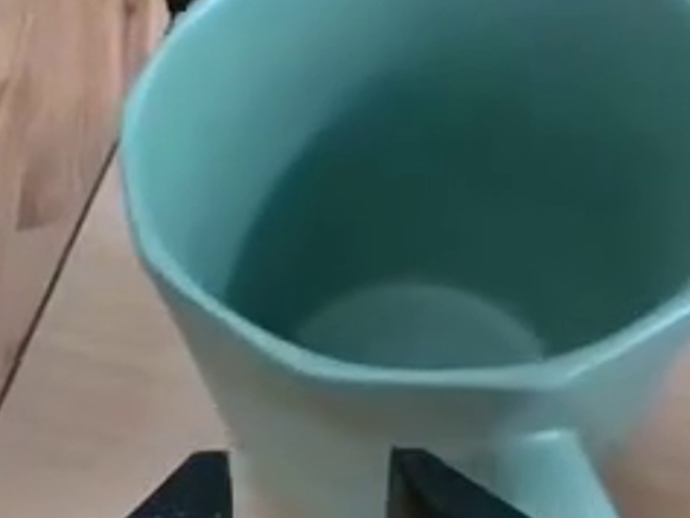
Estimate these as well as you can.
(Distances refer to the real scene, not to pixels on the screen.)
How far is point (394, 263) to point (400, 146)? about 3.0 centimetres
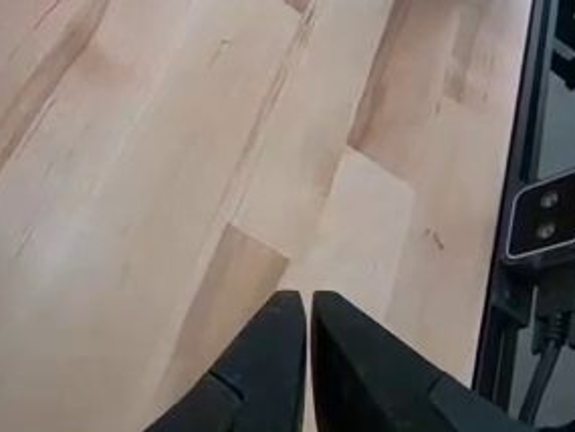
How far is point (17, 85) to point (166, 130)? about 6.0 centimetres
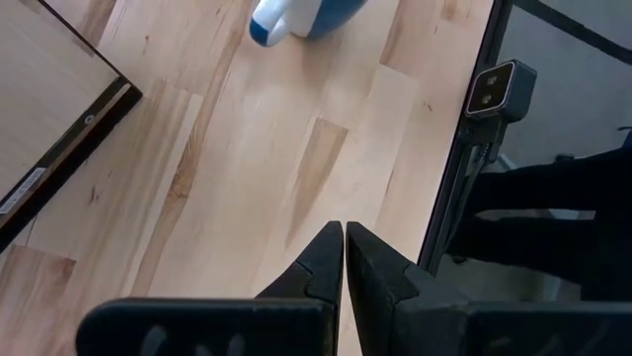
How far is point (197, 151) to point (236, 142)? about 3.2 centimetres
